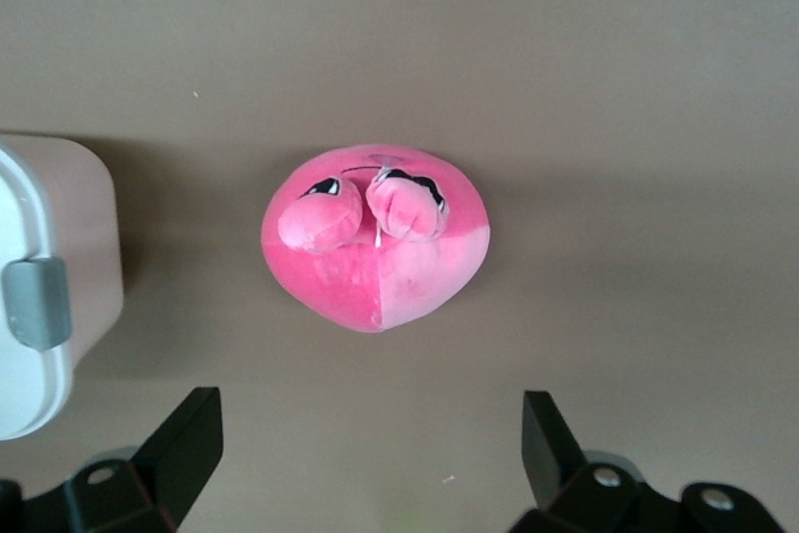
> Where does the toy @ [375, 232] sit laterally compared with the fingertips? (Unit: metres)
left: 0.013
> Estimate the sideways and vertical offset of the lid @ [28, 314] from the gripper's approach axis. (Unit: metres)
left: 0.253, down: 0.029
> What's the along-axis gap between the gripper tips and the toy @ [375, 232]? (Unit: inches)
7.6
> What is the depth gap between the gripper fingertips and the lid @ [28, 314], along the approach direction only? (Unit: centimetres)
18.7
